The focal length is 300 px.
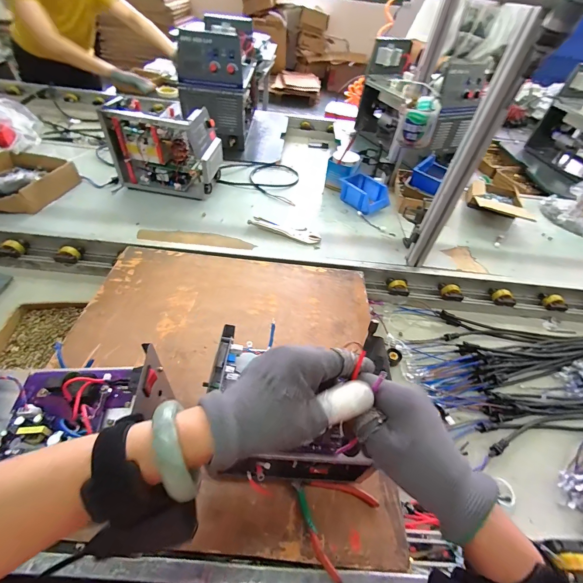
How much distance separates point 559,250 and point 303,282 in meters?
0.912

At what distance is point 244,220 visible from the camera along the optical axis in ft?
2.989

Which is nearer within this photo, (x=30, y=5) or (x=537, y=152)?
(x=30, y=5)

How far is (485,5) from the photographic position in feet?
4.144

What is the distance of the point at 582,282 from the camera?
2.997 ft

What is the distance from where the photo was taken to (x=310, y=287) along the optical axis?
75.0cm

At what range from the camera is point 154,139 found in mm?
835

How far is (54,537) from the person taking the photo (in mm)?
209

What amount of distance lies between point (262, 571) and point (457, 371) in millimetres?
545

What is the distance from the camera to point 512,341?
0.781 metres

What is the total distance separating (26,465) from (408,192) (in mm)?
1110

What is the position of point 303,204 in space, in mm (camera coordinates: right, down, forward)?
(42, -300, 1038)

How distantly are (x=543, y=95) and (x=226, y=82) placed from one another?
6.773 ft

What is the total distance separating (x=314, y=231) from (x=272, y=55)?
7.075ft

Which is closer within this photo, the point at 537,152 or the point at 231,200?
the point at 231,200

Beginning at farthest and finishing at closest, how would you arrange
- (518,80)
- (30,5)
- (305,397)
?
(30,5) > (518,80) > (305,397)

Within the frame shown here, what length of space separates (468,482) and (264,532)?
12.59 inches

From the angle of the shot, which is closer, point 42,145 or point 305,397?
point 305,397

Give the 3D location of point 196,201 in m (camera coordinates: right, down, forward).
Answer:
(-0.305, -0.288, 0.964)

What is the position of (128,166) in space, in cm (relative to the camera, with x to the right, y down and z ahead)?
(-50.1, -38.6, 92.4)

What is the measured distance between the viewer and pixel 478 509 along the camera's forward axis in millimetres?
213

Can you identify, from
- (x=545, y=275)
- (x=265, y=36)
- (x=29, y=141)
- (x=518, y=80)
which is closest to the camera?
(x=518, y=80)

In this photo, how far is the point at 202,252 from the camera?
817mm
